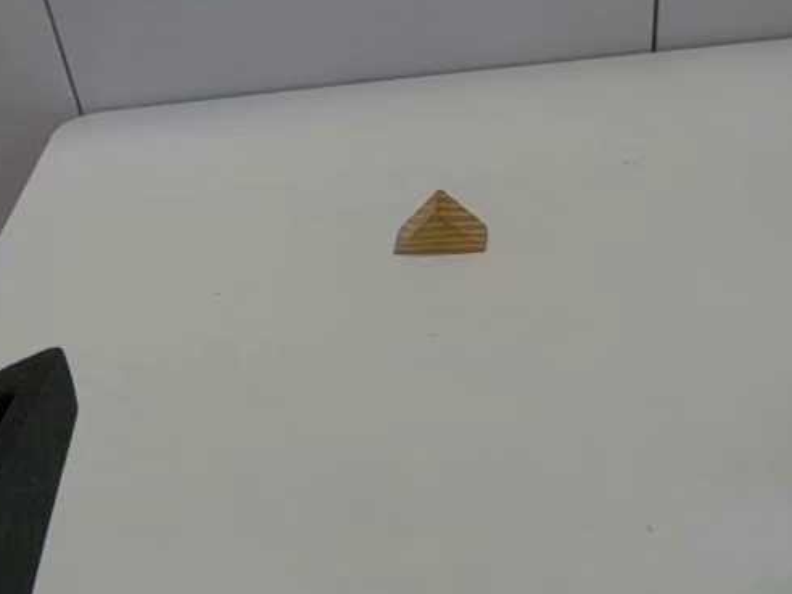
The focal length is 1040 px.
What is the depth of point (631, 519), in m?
0.392
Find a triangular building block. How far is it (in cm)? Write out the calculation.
Location: (441, 227)
Endpoints: (404, 222), (483, 222)
Span in pixels = 483 - 404 = 79 px
Actual span ≈ 4.1 cm
Depth = focal length · actual span / span in pixels = 1040 · 4.1 / 79 = 54.0 cm
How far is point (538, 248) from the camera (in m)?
0.535
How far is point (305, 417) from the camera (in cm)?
45.3
